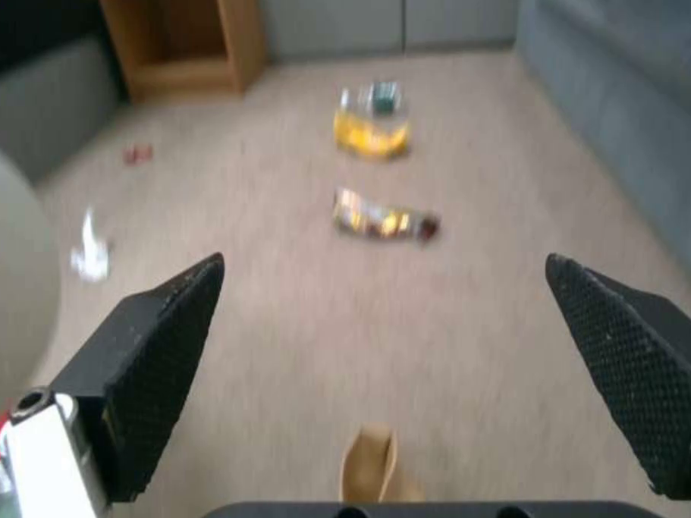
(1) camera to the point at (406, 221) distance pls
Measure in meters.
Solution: 0.653 meters.
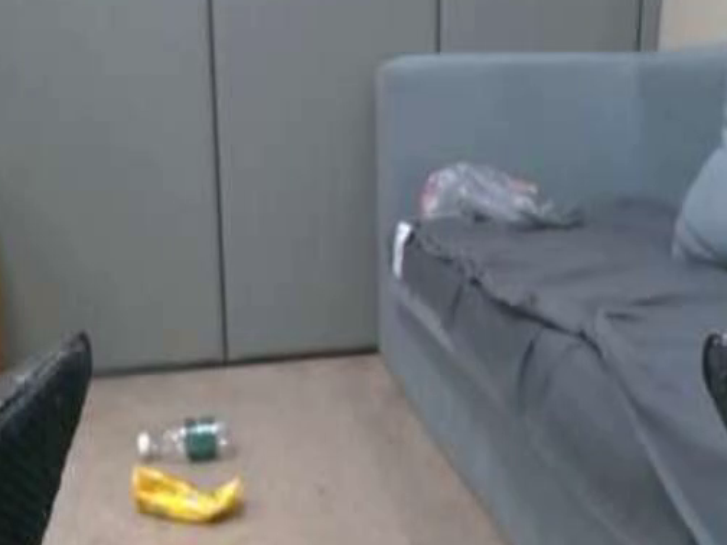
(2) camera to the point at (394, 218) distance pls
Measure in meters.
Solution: 1.692 meters.
